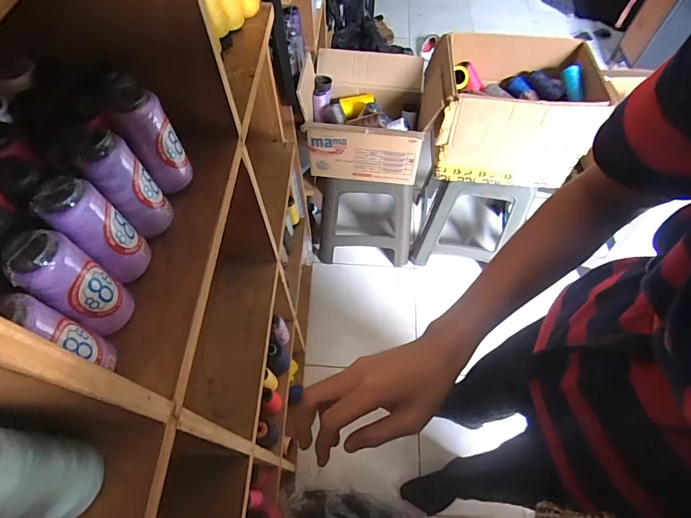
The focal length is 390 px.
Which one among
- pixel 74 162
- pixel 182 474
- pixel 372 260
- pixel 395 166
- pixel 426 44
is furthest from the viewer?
pixel 426 44

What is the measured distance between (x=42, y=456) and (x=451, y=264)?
141.2 centimetres

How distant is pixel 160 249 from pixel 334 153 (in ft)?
2.378

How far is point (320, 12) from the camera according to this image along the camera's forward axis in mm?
1302

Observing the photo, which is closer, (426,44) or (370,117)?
(370,117)

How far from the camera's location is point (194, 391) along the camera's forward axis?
61.3cm

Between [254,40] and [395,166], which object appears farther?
[395,166]

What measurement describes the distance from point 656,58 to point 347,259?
1.773 m

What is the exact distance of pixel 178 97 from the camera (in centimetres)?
45.1

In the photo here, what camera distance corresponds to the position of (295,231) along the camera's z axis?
1.153m

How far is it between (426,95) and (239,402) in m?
0.867

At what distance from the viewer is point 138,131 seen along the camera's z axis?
0.374 meters

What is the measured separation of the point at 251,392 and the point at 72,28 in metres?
0.522

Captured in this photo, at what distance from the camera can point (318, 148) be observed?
1.046 metres

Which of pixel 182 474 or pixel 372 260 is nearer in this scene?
pixel 182 474

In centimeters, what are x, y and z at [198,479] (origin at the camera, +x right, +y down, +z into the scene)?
(-21.1, 31.8, 57.9)

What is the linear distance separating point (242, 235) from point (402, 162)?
0.513m

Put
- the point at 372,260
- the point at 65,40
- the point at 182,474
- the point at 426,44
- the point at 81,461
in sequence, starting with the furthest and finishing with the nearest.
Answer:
the point at 426,44 → the point at 372,260 → the point at 182,474 → the point at 65,40 → the point at 81,461

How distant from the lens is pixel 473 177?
43.17 inches

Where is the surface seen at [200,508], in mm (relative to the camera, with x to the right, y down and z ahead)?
(-205, 353, 567)

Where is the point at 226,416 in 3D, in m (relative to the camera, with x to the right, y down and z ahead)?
(-0.182, 0.241, 0.611)

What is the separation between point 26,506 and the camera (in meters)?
0.243

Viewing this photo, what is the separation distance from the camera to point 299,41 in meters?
1.023
